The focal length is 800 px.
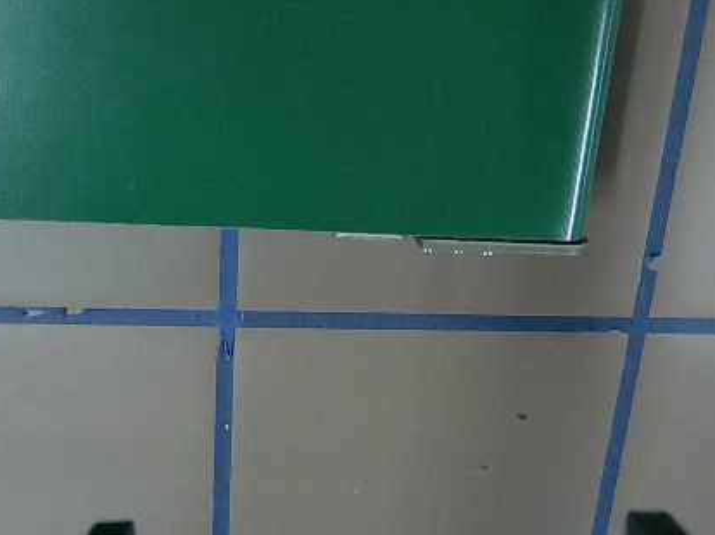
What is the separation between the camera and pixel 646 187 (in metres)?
0.45

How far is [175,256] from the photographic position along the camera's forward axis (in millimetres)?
432

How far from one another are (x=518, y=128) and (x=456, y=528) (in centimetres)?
27.6

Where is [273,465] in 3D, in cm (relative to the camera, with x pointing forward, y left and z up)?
(48.3, 5.0, -11.9)

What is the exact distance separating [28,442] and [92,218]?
18.5 centimetres

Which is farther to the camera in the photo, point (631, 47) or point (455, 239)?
point (631, 47)

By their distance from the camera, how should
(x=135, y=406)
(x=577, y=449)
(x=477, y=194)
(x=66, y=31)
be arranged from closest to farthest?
(x=66, y=31), (x=477, y=194), (x=135, y=406), (x=577, y=449)

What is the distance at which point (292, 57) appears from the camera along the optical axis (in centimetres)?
33.4

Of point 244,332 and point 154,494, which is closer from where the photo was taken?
point 244,332

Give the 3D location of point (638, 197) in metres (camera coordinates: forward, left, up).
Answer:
(0.451, -0.154, 0.039)

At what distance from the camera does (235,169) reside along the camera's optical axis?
13.63 inches

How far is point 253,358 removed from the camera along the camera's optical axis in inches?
18.01

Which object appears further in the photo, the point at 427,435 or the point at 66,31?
the point at 427,435

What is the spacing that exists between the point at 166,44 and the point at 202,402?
0.22 metres

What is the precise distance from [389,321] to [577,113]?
163 millimetres

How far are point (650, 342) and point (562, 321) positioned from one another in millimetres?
56

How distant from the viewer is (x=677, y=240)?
0.46m

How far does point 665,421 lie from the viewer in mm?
503

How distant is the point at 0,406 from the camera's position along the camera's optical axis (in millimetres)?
450

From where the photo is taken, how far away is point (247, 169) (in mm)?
347

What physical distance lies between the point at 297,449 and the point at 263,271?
0.12 meters

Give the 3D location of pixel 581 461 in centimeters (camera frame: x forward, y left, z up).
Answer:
(50.6, -13.7, -12.0)

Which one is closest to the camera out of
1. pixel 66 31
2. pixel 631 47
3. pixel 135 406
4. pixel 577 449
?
pixel 66 31
